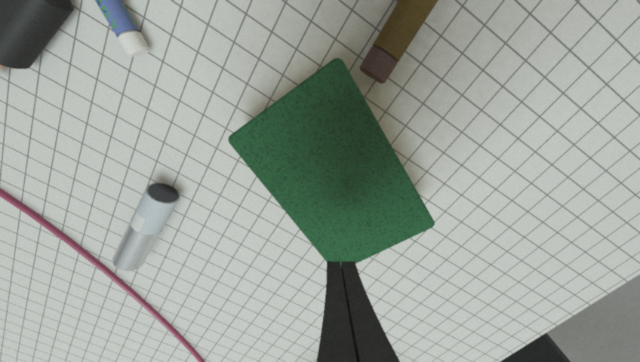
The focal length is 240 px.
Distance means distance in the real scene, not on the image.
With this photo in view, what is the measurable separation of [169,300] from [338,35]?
22.5 cm

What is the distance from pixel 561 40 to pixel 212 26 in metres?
0.166

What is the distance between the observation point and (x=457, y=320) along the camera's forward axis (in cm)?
19.1

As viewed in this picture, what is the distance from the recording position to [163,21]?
0.118 meters

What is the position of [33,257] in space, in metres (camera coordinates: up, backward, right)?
(-0.058, -0.182, -0.215)

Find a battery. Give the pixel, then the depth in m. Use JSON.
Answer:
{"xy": [146, 225], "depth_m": 0.145}

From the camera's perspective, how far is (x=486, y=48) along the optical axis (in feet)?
0.383

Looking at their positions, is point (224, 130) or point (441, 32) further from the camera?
point (224, 130)

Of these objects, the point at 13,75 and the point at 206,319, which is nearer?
the point at 13,75

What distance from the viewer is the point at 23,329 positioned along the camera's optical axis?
218mm

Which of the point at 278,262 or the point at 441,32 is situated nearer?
the point at 441,32

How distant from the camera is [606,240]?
156 millimetres

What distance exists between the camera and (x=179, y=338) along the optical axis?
20.8 cm

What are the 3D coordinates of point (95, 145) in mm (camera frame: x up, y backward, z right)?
(21, -145, -134)

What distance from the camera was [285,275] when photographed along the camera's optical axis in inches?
7.06

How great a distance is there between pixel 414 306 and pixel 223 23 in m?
0.221

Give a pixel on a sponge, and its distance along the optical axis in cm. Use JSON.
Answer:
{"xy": [333, 168], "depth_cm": 11.5}

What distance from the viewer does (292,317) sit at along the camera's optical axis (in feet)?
0.647

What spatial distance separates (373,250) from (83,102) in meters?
0.181
